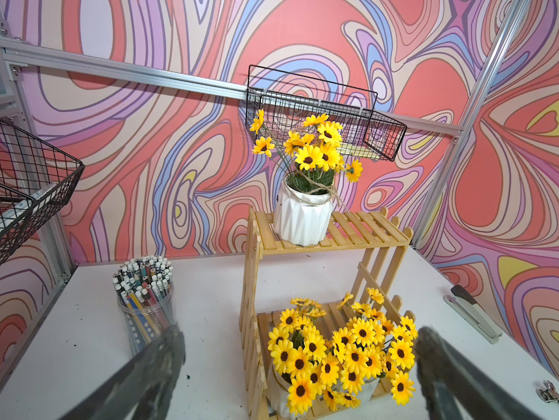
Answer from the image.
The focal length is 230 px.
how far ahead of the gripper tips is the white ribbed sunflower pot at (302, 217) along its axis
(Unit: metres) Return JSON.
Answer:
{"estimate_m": 0.24}
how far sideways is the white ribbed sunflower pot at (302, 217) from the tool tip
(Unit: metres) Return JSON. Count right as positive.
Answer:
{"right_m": 0.01}
